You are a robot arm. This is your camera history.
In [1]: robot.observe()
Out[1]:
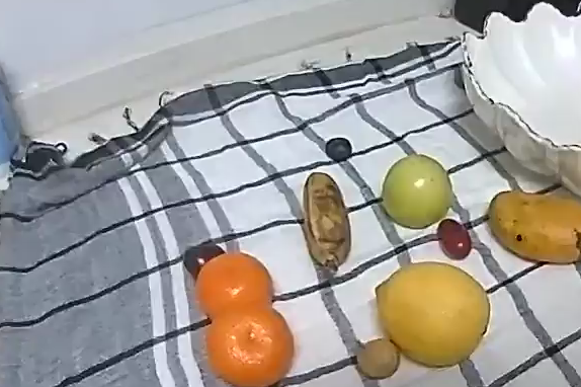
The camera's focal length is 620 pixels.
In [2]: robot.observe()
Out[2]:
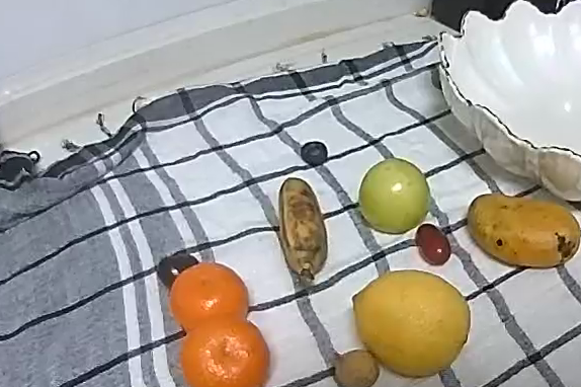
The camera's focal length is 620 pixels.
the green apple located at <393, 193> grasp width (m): 0.05
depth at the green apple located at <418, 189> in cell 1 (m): 0.41
